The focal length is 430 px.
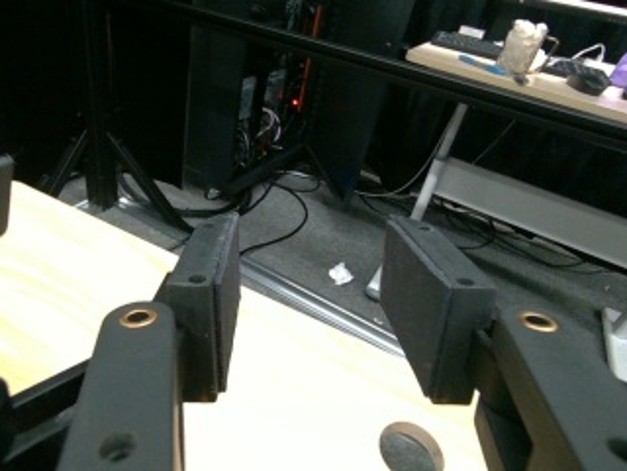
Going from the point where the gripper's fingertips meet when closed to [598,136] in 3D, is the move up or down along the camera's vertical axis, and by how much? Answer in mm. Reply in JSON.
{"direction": "up", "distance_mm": 184}

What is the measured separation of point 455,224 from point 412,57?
3.384 ft

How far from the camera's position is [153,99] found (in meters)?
1.410

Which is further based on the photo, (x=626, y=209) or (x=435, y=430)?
(x=626, y=209)

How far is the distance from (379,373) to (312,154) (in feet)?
5.384

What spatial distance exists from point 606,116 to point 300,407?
82.9 centimetres

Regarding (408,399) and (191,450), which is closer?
(191,450)

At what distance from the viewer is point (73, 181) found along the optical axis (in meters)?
1.569

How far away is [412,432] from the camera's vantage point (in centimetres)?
34.9

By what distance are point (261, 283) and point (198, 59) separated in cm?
74.9

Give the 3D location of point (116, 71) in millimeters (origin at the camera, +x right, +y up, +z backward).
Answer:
(-634, 527, -1315)

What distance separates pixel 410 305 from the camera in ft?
0.303

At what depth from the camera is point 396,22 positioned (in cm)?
130.1

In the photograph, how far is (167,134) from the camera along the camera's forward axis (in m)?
1.507

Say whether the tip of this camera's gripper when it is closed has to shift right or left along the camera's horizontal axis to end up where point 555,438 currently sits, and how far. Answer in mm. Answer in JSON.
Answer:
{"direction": "right", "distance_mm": 29}

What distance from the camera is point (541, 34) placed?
0.943 m

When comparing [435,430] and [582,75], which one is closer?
[435,430]

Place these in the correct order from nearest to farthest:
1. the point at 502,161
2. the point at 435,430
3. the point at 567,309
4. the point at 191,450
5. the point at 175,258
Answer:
the point at 191,450 → the point at 435,430 → the point at 175,258 → the point at 567,309 → the point at 502,161

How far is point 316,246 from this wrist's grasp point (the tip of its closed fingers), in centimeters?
147.1

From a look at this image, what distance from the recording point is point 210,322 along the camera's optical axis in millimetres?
75

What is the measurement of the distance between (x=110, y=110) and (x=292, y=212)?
76.9 cm

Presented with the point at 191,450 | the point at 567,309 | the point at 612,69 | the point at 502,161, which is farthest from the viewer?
the point at 502,161

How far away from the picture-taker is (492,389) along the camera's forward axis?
0.073 metres

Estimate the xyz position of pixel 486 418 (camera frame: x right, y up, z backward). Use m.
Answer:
(0.028, -0.030, -0.073)

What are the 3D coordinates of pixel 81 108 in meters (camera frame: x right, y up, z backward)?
(-0.727, 0.396, -1.270)

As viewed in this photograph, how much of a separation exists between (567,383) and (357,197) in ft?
6.253

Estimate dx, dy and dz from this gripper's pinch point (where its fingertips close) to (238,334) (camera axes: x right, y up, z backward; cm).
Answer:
(-7.0, -8.6, -28.0)
